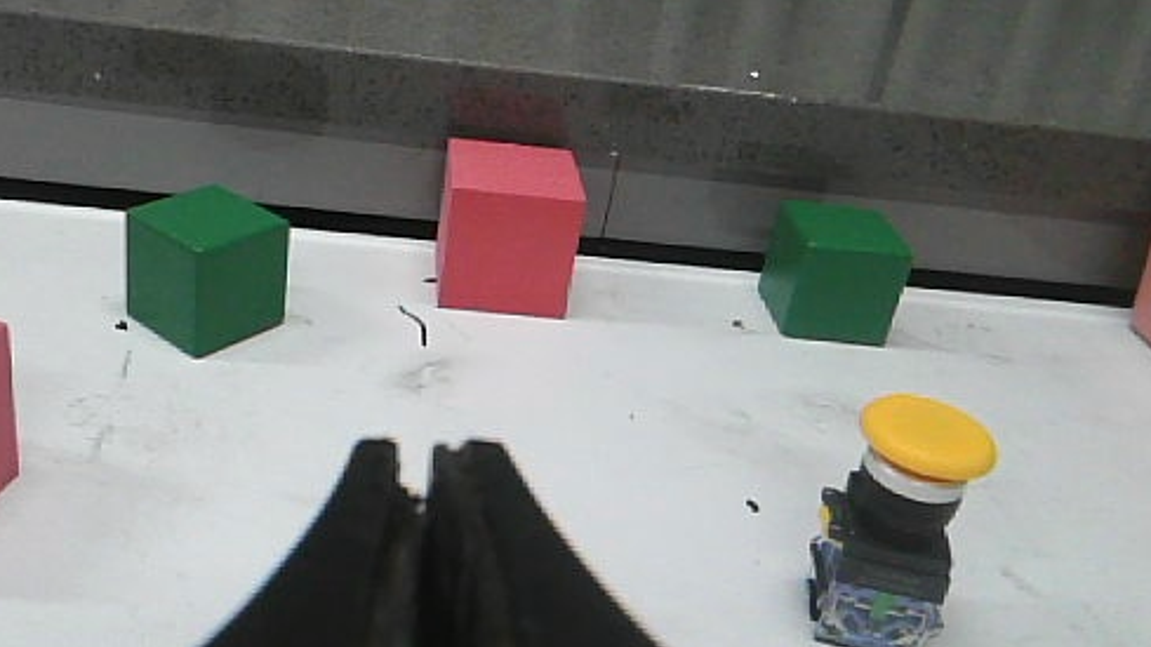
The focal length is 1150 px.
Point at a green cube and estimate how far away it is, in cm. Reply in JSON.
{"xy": [208, 255], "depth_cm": 44.5}
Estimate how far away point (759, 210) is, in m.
0.583
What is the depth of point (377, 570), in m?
0.094
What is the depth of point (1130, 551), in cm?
42.1
